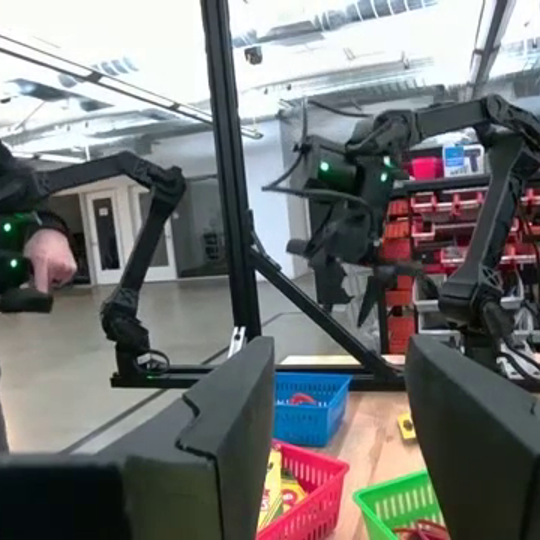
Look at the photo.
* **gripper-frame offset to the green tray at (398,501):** 75mm to the right, 255mm down, 206mm forward.
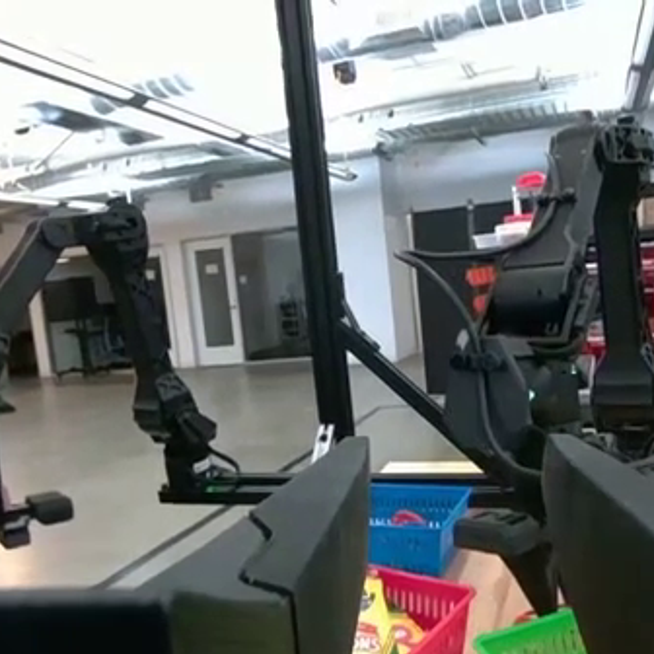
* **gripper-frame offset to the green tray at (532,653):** 75mm to the right, 256mm down, 205mm forward.
